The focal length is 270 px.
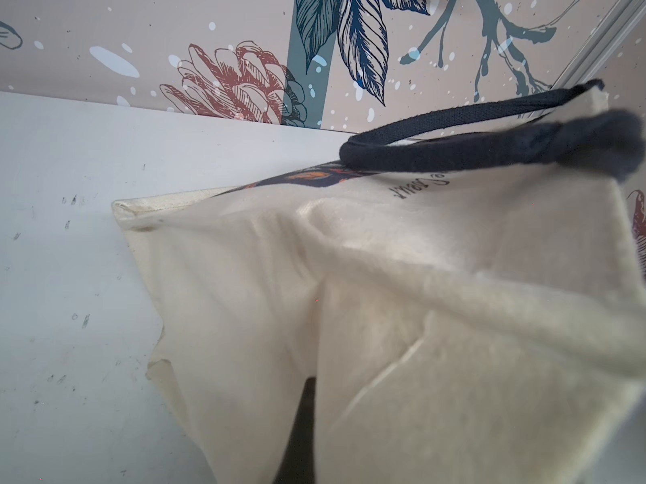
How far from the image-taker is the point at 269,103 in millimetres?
539

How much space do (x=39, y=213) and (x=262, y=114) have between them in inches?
15.18

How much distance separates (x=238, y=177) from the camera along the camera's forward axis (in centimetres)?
41.1

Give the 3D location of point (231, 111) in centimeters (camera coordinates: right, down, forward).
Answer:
(-18.2, -24.2, 53.2)

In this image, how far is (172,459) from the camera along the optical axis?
201 millimetres

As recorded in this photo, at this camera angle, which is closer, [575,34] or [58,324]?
[58,324]

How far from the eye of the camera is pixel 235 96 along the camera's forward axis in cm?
51.5

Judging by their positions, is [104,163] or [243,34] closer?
[104,163]

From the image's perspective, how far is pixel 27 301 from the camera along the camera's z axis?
0.785 ft

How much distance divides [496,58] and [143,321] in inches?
30.65

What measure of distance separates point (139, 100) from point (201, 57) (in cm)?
13.6

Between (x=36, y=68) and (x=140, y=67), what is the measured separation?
149 millimetres

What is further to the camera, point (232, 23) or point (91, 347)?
point (232, 23)

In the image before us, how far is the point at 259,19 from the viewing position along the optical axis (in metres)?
0.445

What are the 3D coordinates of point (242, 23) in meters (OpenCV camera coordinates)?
(-0.134, -0.341, 0.443)

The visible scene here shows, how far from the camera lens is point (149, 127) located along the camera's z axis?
1.410 ft

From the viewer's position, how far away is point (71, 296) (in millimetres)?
251
